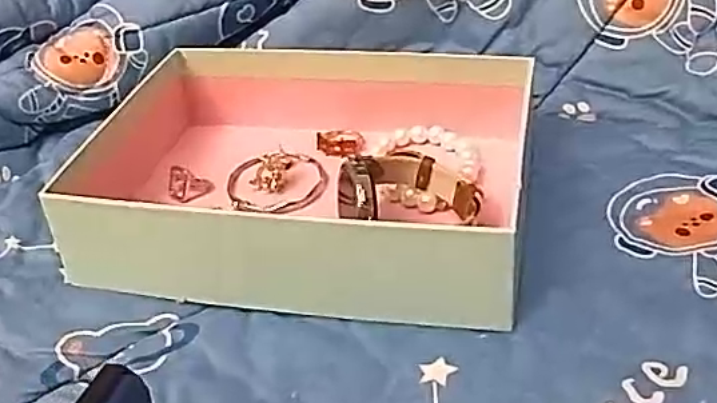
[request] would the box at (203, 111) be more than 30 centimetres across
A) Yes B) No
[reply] B
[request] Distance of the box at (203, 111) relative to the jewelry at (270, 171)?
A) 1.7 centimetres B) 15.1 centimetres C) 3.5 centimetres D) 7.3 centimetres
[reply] D
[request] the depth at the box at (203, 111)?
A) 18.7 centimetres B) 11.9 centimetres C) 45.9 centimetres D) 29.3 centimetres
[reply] C
